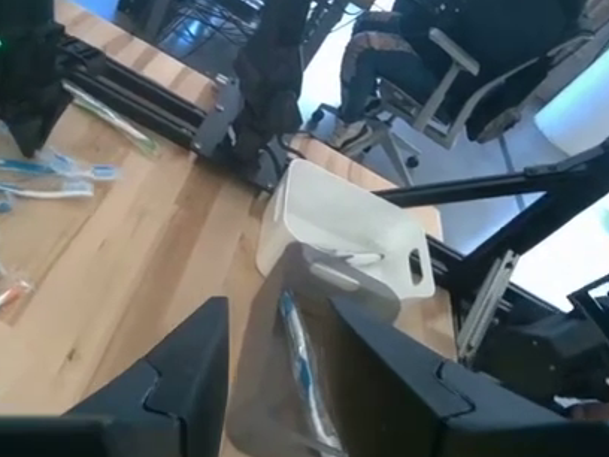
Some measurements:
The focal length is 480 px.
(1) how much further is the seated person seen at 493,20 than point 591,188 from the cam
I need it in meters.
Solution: 1.29m.
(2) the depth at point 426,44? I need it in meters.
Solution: 2.04m.
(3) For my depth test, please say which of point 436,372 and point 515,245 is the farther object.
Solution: Point 515,245.
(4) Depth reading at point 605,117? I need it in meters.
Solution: 4.01m.
